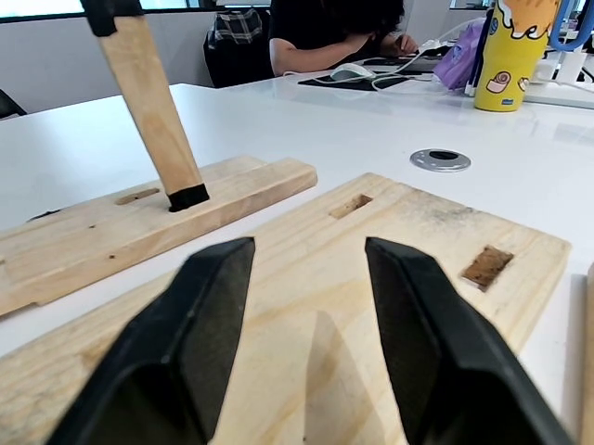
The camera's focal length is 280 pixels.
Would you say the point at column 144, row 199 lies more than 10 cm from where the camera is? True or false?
True.
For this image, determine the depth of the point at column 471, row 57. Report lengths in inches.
About 21.0 in.
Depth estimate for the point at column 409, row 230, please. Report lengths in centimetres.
About 16.3 cm.
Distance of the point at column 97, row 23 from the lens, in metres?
About 0.140 m.
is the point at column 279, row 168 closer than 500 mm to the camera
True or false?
True.
